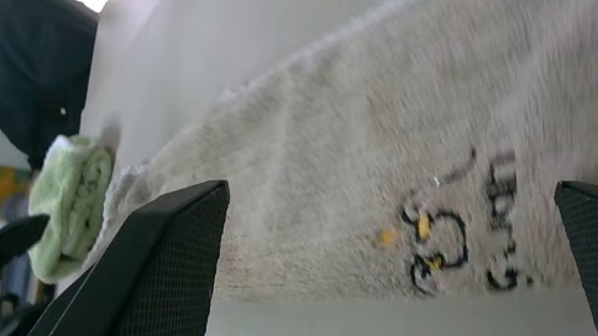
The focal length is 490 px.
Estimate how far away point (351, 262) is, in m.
0.16
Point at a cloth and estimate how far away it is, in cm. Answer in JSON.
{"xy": [68, 193], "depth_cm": 55.1}
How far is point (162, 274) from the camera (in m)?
0.07
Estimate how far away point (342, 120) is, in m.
0.18
